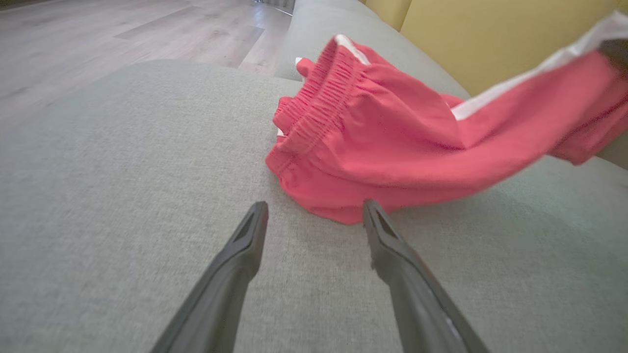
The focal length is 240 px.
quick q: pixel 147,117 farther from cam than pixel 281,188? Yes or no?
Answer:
Yes
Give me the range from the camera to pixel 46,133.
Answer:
206 millimeters
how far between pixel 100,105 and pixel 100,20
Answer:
1911 millimeters
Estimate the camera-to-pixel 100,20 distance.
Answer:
1439 millimeters
